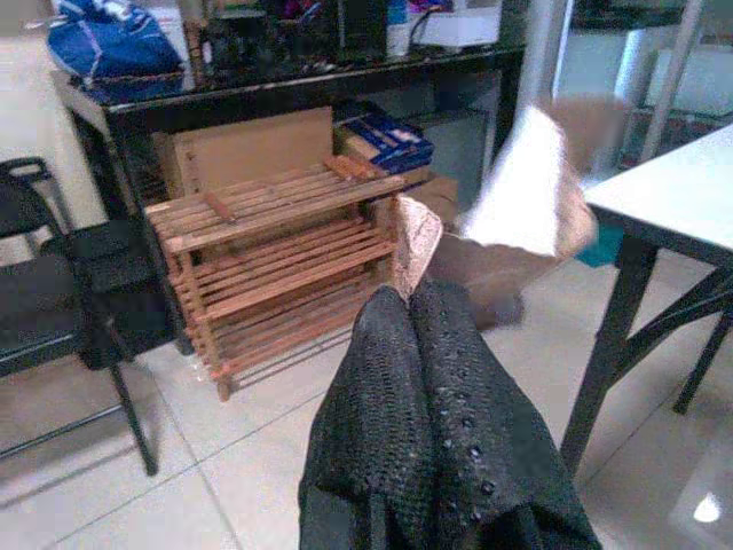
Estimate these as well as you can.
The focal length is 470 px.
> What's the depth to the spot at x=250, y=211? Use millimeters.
Approx. 1037 mm.
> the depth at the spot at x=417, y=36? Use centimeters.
Approx. 146.3 cm.
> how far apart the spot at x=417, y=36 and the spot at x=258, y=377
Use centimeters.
Approx. 114.1 cm.
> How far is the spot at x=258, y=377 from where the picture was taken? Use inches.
Approx. 46.0 in.
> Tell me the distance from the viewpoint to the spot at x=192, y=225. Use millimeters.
Approx. 982 mm.
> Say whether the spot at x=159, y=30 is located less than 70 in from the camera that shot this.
Yes.
